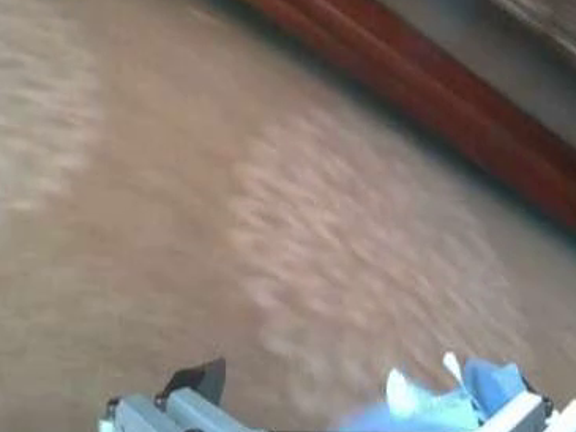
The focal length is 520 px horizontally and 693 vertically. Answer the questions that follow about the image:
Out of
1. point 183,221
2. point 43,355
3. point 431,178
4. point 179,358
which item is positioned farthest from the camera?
point 431,178

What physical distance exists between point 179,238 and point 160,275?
43 millimetres

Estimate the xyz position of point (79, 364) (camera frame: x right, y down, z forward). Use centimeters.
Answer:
(-17.9, 9.6, 45.6)

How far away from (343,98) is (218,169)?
27.8cm

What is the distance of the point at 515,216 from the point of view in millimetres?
881

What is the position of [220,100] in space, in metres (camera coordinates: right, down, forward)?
(-0.090, -0.118, 0.701)

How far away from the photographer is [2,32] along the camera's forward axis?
23.59 inches

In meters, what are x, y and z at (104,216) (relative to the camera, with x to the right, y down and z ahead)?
(-0.186, 0.000, 0.538)

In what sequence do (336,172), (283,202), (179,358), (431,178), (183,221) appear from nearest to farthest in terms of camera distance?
1. (179,358)
2. (183,221)
3. (283,202)
4. (336,172)
5. (431,178)

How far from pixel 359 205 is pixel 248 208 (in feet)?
0.566

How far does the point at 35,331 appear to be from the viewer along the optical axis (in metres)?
0.454

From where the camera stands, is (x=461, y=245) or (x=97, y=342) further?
(x=461, y=245)

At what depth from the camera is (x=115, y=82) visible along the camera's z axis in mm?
635

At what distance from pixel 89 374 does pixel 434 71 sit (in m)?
0.511

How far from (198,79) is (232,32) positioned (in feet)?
0.386

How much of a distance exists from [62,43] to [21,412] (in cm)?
34.8

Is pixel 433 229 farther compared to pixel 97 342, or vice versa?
pixel 433 229

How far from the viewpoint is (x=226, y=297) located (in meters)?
0.552

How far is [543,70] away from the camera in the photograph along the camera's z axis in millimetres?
663

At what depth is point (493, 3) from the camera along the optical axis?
0.569m

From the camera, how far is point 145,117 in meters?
0.628

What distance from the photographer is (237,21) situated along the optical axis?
806 millimetres
